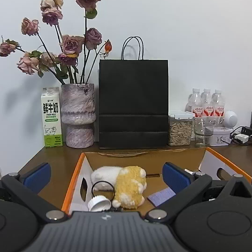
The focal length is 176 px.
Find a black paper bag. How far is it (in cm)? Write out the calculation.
Position in the image: (133, 103)
Edges: (98, 104), (168, 104)
Apparent size = 168 - 98 = 70 px
Physical size ~ 25.4 cm
Distance from the camera = focal length * physical size / apparent size = 176 * 25.4 / 70 = 63.9 cm
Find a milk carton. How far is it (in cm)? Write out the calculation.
Position in the image: (51, 117)
Edges: (49, 87), (53, 146)
Apparent size = sqrt((53 - 49)**2 + (146 - 87)**2) = 59 px
Physical size ~ 23.3 cm
Distance from the camera = focal length * physical size / apparent size = 176 * 23.3 / 59 = 69.5 cm
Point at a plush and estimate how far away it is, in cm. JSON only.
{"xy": [127, 186], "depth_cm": 30.3}
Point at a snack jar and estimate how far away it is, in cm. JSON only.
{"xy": [180, 128], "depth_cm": 63.3}
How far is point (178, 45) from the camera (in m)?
0.677
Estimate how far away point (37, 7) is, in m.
0.660
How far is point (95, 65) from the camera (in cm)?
69.9
